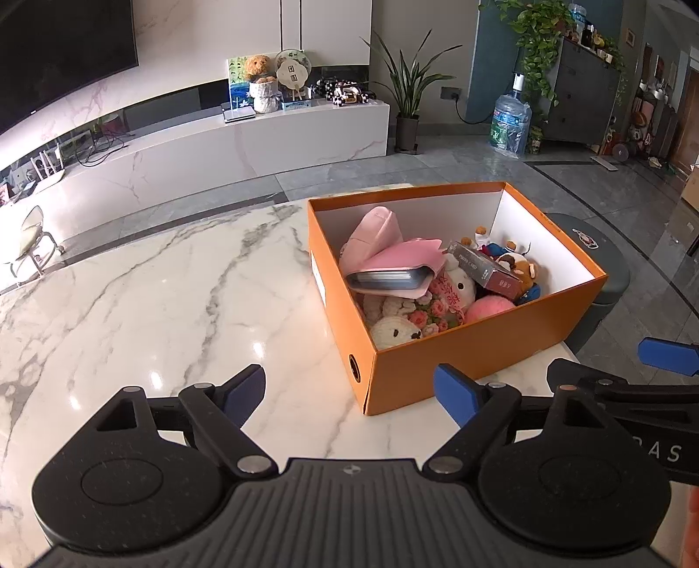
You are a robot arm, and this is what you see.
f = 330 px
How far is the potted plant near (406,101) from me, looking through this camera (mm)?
1574
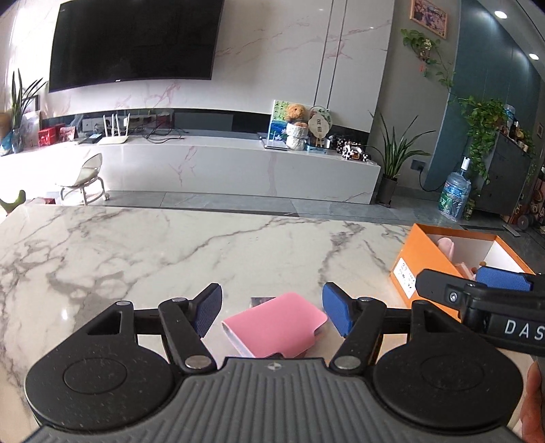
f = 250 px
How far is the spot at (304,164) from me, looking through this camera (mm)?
1567
